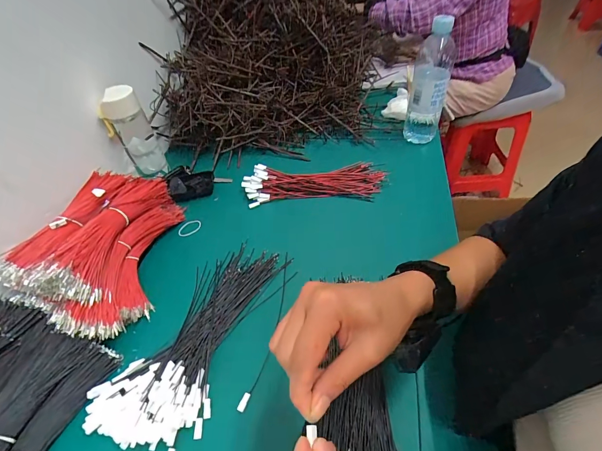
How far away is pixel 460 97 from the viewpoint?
3.863 feet

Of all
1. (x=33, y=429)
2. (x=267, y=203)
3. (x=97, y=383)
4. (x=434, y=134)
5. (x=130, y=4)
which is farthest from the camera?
(x=130, y=4)

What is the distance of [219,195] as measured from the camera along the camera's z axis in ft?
2.08

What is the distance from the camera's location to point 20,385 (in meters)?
0.36

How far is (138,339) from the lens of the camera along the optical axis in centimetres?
44.3

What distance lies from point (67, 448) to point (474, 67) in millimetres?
1421

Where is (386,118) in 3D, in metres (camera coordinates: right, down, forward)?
(0.198, -0.249, 0.761)

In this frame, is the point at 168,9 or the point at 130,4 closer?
the point at 168,9

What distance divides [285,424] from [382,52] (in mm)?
967

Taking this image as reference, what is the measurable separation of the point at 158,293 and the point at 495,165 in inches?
77.03

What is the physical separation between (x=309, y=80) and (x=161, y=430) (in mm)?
690

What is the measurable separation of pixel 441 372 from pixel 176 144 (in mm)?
642

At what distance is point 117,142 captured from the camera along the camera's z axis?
0.59 m

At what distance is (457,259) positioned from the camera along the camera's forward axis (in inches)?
13.69

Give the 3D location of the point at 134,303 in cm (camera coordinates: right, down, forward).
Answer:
(-23.1, 10.8, 45.4)

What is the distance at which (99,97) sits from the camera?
546 millimetres

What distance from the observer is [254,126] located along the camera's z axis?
685 mm

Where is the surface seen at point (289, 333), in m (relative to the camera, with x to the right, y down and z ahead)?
(-0.008, 0.079, 0.241)

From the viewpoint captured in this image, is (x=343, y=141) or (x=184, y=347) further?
(x=343, y=141)

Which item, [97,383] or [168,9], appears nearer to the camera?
[97,383]

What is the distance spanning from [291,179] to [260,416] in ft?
1.26

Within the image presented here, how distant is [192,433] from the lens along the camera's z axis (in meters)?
0.35

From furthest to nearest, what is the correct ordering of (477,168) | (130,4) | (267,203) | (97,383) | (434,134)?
1. (477,168)
2. (130,4)
3. (434,134)
4. (267,203)
5. (97,383)
